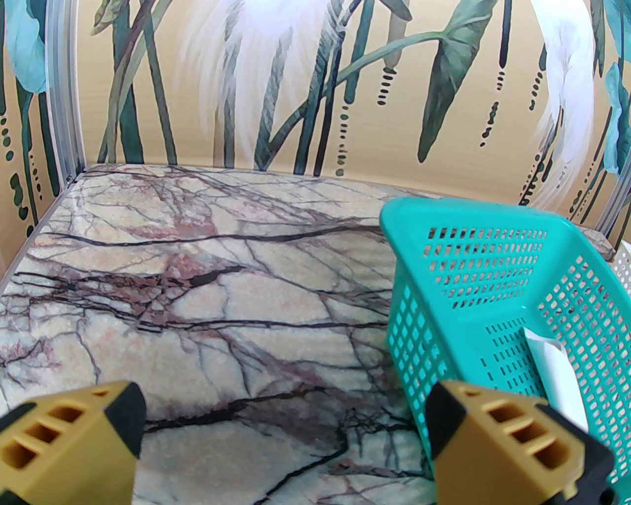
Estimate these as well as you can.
[request] Estimate the camera's range to the spot at pixel column 99, row 398. Spell it out.
[reply] seven centimetres
[request] From where this photo was taken, how far away is the spot at pixel column 391, row 393? Spell it out.
[reply] twenty-one centimetres
[request] Where along the depth axis is the spot at pixel column 374, row 29, counting from the camera? Spell it out.
[reply] thirty-three centimetres
